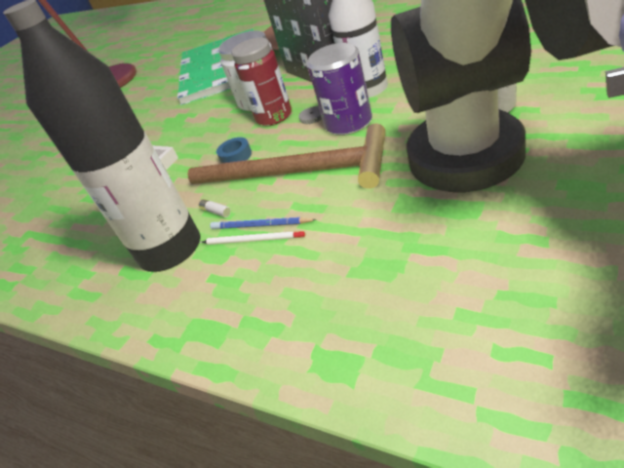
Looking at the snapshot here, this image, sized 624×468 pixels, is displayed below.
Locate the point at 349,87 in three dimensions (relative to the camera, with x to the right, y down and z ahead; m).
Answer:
(0.051, -0.200, 0.705)

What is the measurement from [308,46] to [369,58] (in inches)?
4.87

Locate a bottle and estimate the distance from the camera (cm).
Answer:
[102, 142], 52.2 cm

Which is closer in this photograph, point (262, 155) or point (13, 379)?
point (262, 155)

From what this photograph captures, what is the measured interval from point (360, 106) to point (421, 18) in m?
0.242

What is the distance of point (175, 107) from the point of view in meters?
0.994

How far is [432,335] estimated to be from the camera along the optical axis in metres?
0.467

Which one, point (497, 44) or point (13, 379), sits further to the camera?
point (13, 379)

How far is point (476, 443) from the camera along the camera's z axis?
1.273ft

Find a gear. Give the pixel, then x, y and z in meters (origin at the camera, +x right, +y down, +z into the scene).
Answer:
(310,115), at (-0.002, -0.186, 0.812)

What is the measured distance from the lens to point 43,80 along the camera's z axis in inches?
19.01

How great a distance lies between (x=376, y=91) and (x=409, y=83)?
26.8cm

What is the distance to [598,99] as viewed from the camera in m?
0.659

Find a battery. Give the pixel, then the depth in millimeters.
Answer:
[214, 208], 685 millimeters

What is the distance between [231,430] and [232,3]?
3.858 feet

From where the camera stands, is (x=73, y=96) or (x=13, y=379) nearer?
(x=73, y=96)

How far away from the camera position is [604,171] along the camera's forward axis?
56.3 centimetres

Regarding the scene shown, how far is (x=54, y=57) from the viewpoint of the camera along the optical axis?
481 mm

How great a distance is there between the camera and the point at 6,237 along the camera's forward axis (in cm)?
80.0

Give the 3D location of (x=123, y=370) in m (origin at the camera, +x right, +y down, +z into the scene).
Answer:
(-0.205, 0.149, 0.561)
